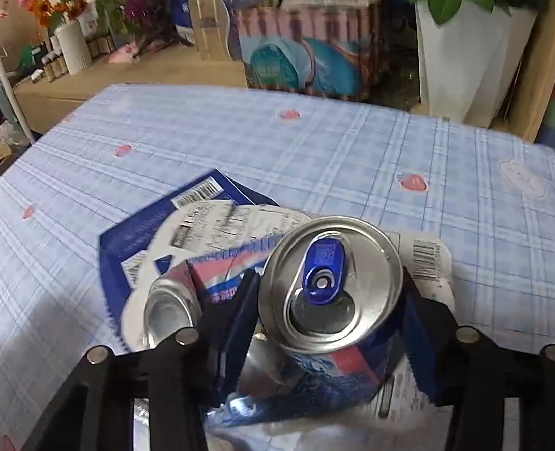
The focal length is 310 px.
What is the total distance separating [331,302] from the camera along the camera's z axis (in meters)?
0.106

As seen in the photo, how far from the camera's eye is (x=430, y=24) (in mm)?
291

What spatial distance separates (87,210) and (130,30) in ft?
2.597

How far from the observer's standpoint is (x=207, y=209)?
0.189 m

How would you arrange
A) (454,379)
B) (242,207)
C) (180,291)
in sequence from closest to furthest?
(454,379) → (180,291) → (242,207)

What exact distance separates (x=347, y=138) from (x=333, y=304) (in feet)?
0.873

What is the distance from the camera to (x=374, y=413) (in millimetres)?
108

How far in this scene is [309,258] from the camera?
4.55 inches

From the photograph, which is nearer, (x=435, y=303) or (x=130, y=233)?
(x=435, y=303)

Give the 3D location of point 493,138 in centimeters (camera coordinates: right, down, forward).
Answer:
(26.5, -10.6, 31.0)

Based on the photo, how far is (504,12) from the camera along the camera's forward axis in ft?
0.689

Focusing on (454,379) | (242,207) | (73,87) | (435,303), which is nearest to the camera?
(454,379)

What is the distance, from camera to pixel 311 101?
398 mm

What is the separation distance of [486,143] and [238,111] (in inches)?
12.72

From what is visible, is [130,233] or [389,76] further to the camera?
[389,76]

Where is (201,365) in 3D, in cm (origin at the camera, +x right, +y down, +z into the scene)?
(-2.1, 3.7, 7.6)

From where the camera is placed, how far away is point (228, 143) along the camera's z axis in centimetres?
35.1

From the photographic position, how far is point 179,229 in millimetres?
182

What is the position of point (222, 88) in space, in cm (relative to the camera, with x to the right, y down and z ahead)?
(-9.4, -21.4, 46.2)

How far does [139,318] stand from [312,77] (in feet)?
1.233

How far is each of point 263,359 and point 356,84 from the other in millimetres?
380

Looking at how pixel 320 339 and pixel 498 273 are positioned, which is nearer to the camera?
pixel 320 339

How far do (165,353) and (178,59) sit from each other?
80.8cm
